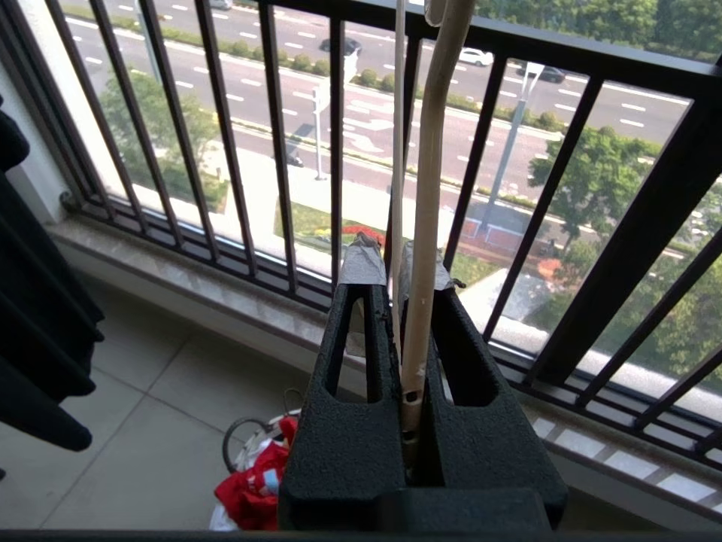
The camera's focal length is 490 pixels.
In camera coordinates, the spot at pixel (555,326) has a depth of 42 inches.
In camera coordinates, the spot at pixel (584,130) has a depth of 27 inches.
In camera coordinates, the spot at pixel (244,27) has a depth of 32 inches.
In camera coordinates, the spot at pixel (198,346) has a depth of 61 inches.
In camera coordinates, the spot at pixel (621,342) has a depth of 40 inches.
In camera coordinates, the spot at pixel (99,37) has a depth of 39 inches.
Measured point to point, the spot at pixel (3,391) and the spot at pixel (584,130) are 36 inches apart.
